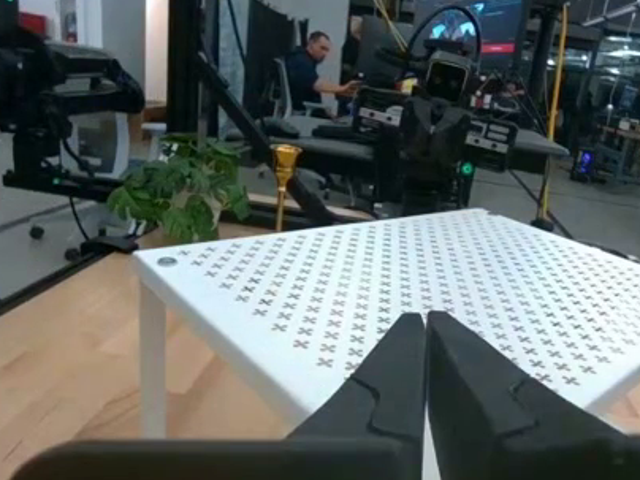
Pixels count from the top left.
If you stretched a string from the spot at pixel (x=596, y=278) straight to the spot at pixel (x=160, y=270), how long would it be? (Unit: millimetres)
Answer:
approx 274 millimetres
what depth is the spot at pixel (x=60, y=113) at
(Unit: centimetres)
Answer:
Maybe 82.3 centimetres.
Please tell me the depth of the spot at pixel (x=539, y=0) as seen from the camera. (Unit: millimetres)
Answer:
Maybe 1240 millimetres.
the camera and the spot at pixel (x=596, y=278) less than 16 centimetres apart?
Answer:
no
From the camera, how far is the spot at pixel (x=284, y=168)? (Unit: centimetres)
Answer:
55.2 centimetres, roughly.
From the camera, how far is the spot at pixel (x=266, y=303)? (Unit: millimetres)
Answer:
Around 245 millimetres.
